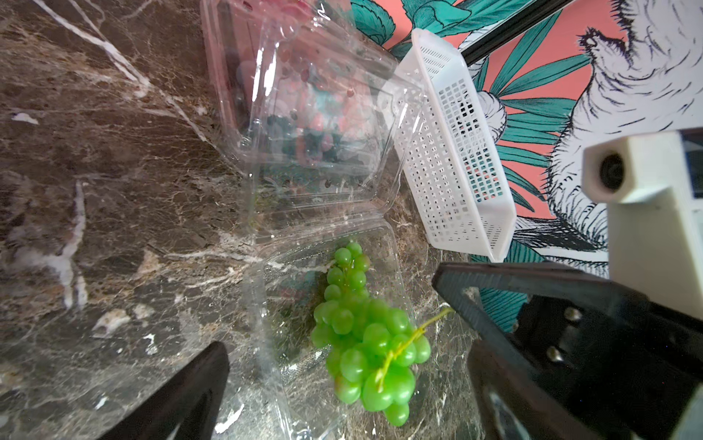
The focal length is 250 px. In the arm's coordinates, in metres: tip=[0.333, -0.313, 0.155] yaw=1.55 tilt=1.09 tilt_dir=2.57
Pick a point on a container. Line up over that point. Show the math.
Container: at (320, 109)
Going straight down, the gripper lands at: (216, 338)
Offset right in the picture ≈ 0.022 m
Offset up in the picture ≈ 0.162 m
Picture right, in the arm's axes = (cos(yaw), sin(yaw)) = (cos(1.55), sin(1.55)) = (0.021, 1.000)
Picture up, in the arm's axes = (-sin(yaw), cos(yaw)) = (-1.000, 0.021)
Move = offset right × picture right + offset up × picture up = 0.022 × (0.021, 1.000) + 0.162 × (-1.000, 0.021) = (-0.162, 0.025) m
Goal = tip + move = (0.333, -0.313) + (-0.162, 0.025) = (0.171, -0.288) m
Distance to move = √((-0.162)² + 0.025²) = 0.164 m
Already lined up (within 0.02 m)? 0.164 ≥ 0.02, so no
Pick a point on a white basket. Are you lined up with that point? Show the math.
White basket: at (452, 168)
Going straight down, the gripper lands at: (216, 338)
Offset right in the picture ≈ 0.246 m
Offset up in the picture ≈ 0.199 m
Picture right, in the arm's axes = (cos(yaw), sin(yaw)) = (cos(1.55), sin(1.55)) = (0.021, 1.000)
Picture up, in the arm's axes = (-sin(yaw), cos(yaw)) = (-1.000, 0.021)
Move = offset right × picture right + offset up × picture up = 0.246 × (0.021, 1.000) + 0.199 × (-1.000, 0.021) = (-0.194, 0.250) m
Goal = tip + move = (0.333, -0.313) + (-0.194, 0.250) = (0.139, -0.063) m
Distance to move = √((-0.194)² + 0.250²) = 0.316 m
Lined up (within 0.02 m)? 0.316 ≥ 0.02, so no
